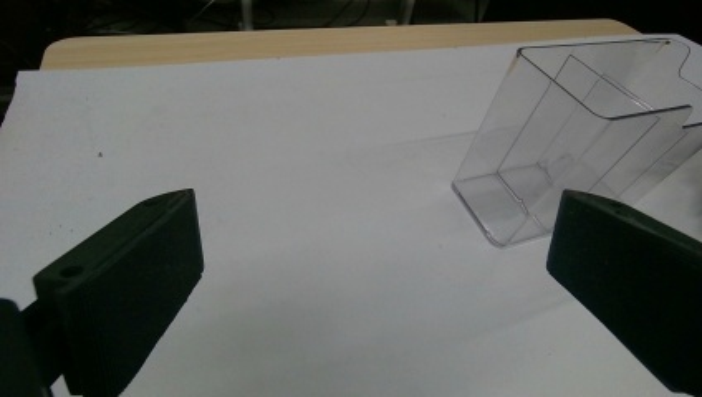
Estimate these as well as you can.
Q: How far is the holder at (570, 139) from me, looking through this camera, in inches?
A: 6.7 inches
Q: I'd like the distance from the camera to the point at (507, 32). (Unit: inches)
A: 19.5 inches
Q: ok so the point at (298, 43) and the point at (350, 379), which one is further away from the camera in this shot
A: the point at (298, 43)
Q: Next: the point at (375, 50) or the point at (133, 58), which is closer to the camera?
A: the point at (133, 58)
